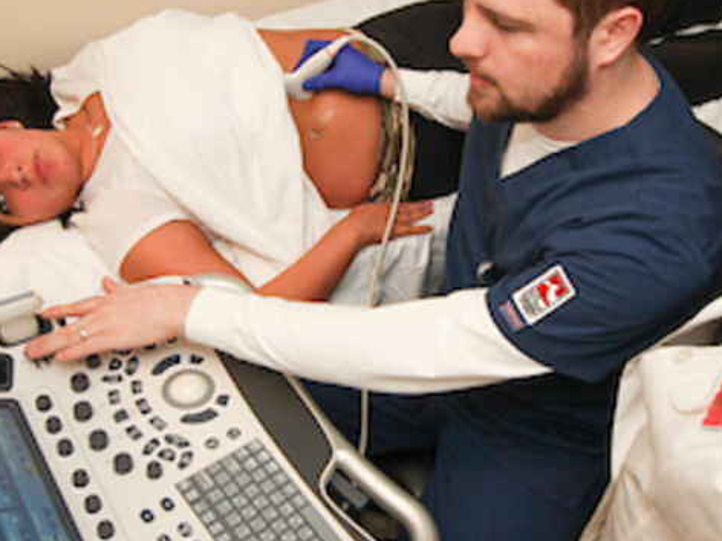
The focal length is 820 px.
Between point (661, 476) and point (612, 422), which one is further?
point (612, 422)

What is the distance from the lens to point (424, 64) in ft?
5.75

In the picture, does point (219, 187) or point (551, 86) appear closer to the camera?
point (551, 86)

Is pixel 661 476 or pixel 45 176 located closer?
pixel 661 476

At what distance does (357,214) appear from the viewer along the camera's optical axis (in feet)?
5.12

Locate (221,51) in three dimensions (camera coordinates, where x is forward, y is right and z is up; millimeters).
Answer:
(1576, -266, 423)

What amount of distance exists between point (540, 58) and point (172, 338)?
601 mm

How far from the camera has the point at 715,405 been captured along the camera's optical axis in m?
0.83

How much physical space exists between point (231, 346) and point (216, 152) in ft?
1.87

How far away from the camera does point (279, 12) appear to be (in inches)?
81.3

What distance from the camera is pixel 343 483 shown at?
3.17 feet

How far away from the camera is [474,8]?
1.07 m

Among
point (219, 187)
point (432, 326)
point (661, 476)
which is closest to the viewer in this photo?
point (661, 476)

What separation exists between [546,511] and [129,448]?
602 mm

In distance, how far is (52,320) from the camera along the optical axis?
1128mm

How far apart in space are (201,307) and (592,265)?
50 cm

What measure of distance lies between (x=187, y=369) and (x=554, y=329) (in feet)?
1.54

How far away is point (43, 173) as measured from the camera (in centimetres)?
155

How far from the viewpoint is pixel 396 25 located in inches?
71.0

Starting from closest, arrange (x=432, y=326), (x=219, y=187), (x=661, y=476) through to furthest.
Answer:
1. (x=661, y=476)
2. (x=432, y=326)
3. (x=219, y=187)

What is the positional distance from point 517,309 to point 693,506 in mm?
292

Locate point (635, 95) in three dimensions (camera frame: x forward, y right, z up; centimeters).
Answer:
(107, 37, 24)

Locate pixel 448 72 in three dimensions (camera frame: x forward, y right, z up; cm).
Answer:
(160, 18, 39)
